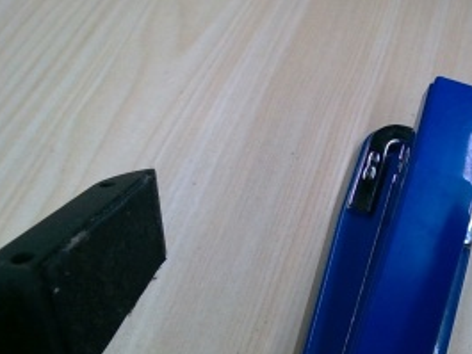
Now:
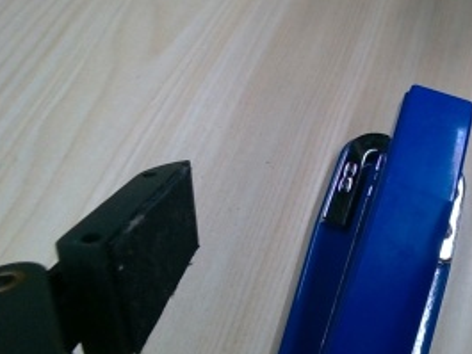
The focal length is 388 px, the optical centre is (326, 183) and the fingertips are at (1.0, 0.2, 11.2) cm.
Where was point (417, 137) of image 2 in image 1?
[442, 126]
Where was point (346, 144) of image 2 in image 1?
[368, 136]
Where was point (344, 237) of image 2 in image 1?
[370, 222]
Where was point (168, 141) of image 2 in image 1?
[197, 133]
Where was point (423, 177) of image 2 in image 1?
[447, 162]
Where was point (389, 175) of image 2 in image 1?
[415, 162]
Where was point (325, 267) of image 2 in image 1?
[351, 252]
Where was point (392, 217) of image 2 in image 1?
[419, 202]
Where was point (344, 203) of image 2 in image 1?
[369, 191]
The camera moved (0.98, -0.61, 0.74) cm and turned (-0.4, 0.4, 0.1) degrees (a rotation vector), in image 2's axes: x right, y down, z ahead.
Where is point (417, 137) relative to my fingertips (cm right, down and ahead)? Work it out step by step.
Match in image 1: (442, 126)
Lens distortion: small
Without the rotation = (442, 126) rotated by (0.4, -0.4, -0.1) degrees = (439, 123)
Parallax in x = 439 − 417 = 22 px
Pixels from centre = 439 − 326 = 113 px
Depth = (focal length × move right − pixels from centre × move ahead) ÷ parallax = (388 × 0.98 − 113 × 0.74) ÷ 22 = (380.24 − 83.62) ÷ 22 = 296.62 ÷ 22 = 13.5 cm
Right of the camera = (x − centre x) × depth ÷ focal length = (417 − 326) × 13.5 ÷ 388 = 3.2 cm
Down from the camera = (y − centre y) × depth ÷ focal length = (137 − 183) × 13.5 ÷ 388 = -1.6 cm
Offset = (right, down, depth) − fingertips = (3.2, -1.6, 13.5) − (1.0, 0.2, 11.2) = (2.2, -1.8, 2.3) cm
If I closed now, would that point be between the fingertips? no
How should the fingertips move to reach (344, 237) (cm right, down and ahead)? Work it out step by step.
Match in image 1: (370, 222)
Lens distortion: small
Without the rotation = (370, 222) rotated by (0.4, -0.4, -0.1) degrees = (367, 219)
Parallax in x = 367 − 344 = 23 px
Pixels from centre = 367 − 326 = 41 px
Depth = (focal length × move right − pixels from centre × move ahead) ÷ parallax = (388 × 0.98 − 41 × 0.74) ÷ 23 = (380.24 − 30.34) ÷ 23 = 349.9 ÷ 23 = 15.2 cm
Right of the camera = (x − centre x) × depth ÷ focal length = (344 − 326) × 15.2 ÷ 388 = 0.7 cm
Down from the camera = (y − centre y) × depth ÷ focal length = (237 − 183) × 15.2 ÷ 388 = 2.1 cm
Offset = (right, down, depth) − fingertips = (0.7, 2.1, 15.2) − (1.0, 0.2, 11.2) = (-0.3, 1.9, 4.0) cm
If I closed now, would that point be between the fingertips? no
